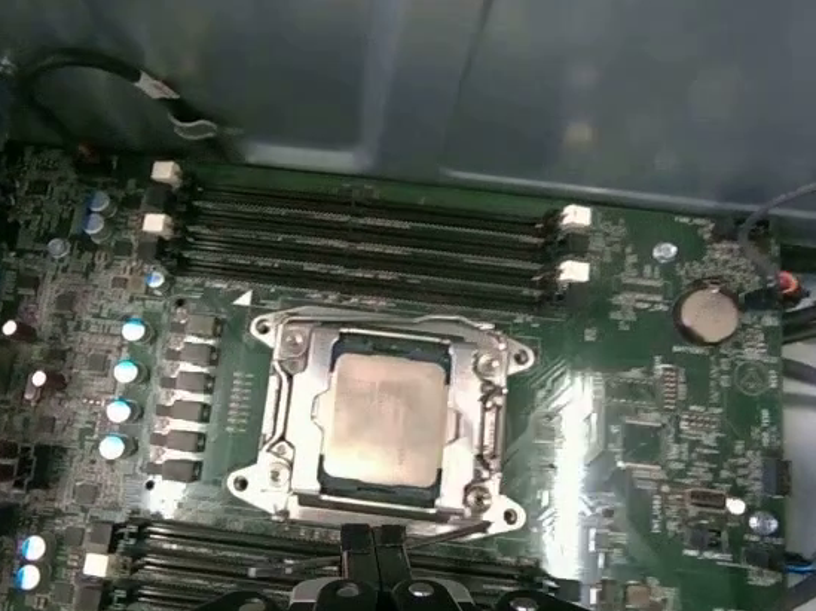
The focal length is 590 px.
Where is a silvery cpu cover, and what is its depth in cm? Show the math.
Location: (287, 409)
Opposite edges: (374, 515), (388, 316)
Span in pixels = √((388 − 374)² + (515 − 316)²) = 199 px
Physical span ≈ 6.9 cm
Depth = focal length × physical span ÷ span in pixels = 590 × 6.9 ÷ 199 = 20.5 cm
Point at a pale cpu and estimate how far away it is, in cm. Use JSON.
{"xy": [381, 421], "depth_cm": 20.2}
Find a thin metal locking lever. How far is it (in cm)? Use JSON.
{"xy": [467, 531], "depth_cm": 20.0}
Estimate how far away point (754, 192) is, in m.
0.206
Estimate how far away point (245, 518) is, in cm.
20.3
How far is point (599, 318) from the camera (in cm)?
21.7
